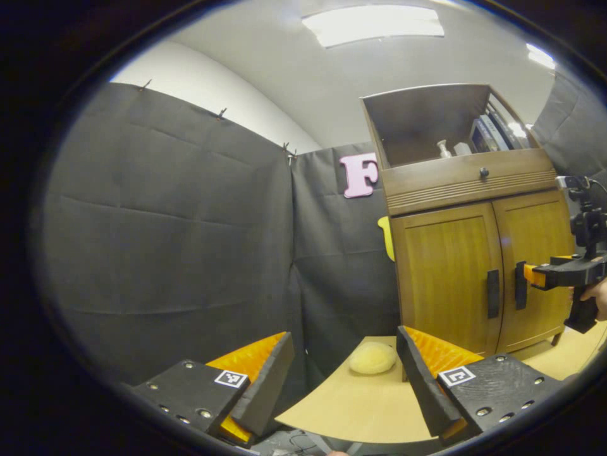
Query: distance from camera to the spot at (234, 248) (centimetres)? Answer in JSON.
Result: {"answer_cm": 86.9}
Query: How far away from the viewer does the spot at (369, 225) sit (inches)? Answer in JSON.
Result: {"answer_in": 38.6}
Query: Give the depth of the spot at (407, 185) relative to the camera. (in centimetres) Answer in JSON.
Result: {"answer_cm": 42.2}
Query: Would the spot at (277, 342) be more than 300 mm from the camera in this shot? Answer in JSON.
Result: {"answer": false}
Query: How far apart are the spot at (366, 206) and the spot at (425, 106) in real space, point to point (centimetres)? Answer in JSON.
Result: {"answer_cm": 64.1}
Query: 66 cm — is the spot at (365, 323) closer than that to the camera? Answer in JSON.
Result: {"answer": false}
